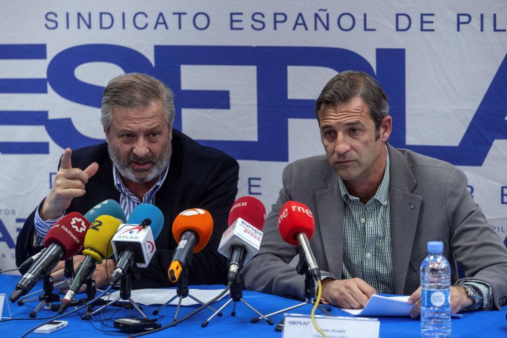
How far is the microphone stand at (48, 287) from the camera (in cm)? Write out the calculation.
Edges: (18, 305), (72, 257)
Physical size across the line of sight ≈ 29.0 cm
Size in pixels = sqrt((72 - 18)^2 + (305 - 257)^2) = 72 px
Focal length ≈ 1190 px
Distance = focal length * physical size / size in pixels = 1190 * 29.0 / 72 = 479.3 cm
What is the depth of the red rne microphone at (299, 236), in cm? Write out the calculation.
Edges: (305, 204), (313, 278)
Physical size across the line of sight ≈ 25.5 cm
Size in pixels = sqrt((313 - 305)^2 + (278 - 204)^2) = 74 px
Distance = focal length * physical size / size in pixels = 1190 * 25.5 / 74 = 410.1 cm
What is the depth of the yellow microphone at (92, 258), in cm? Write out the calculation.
Edges: (97, 217), (62, 313)
Physical size across the line of sight ≈ 36.7 cm
Size in pixels = sqrt((97 - 62)^2 + (313 - 217)^2) = 102 px
Distance = focal length * physical size / size in pixels = 1190 * 36.7 / 102 = 428.2 cm
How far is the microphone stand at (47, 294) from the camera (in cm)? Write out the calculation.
Edges: (50, 275), (32, 318)
Physical size across the line of sight ≈ 19.1 cm
Size in pixels = sqrt((50 - 32)^2 + (318 - 275)^2) = 47 px
Distance = focal length * physical size / size in pixels = 1190 * 19.1 / 47 = 483.6 cm
